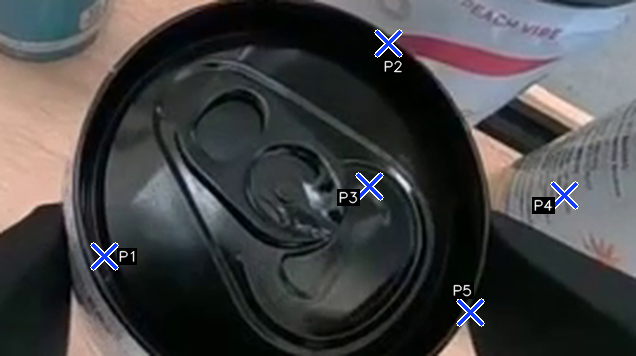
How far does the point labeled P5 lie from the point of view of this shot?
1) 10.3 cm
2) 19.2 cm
1
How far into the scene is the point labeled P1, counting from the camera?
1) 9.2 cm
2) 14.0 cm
1
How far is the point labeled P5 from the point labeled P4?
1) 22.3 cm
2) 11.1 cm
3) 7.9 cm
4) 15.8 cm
2
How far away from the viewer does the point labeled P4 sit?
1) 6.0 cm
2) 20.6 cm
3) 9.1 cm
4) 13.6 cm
2
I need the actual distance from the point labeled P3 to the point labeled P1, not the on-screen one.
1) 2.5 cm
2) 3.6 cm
2
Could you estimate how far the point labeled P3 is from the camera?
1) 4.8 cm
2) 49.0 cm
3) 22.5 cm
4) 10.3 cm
4
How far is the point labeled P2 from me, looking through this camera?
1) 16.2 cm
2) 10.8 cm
2
